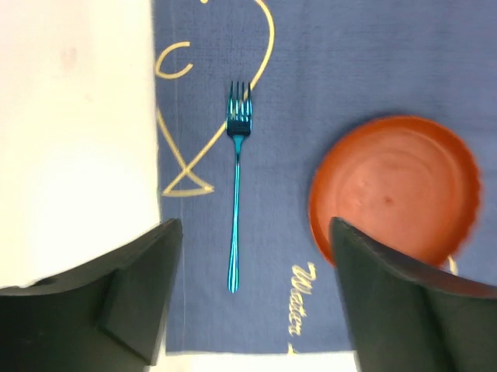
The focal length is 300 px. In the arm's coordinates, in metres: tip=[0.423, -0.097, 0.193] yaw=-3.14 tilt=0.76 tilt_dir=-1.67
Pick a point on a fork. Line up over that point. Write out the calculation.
Fork: pixel (237, 201)
Spot straight below the gripper: (242, 187)
Offset right in the picture ≈ -0.005 m
Offset up in the picture ≈ -0.015 m
Picture right, in the arm's axes = (cos(yaw), sin(yaw)) = (cos(-3.14), sin(-3.14)) = (-1.000, -0.002)
Picture up, in the arm's axes = (-sin(yaw), cos(yaw)) = (0.002, -1.000)
Move = offset right × picture right + offset up × picture up = -0.005 × (-1.000, -0.002) + (-0.015) × (0.002, -1.000) = (0.005, 0.015) m
Target = tip + move = (0.423, -0.097) + (0.005, 0.015) = (0.428, -0.082) m
Length of the move = √(0.005² + 0.015²) = 0.016 m
Lined up to begin with (within 0.02 m)? 0.016 < 0.02, so yes
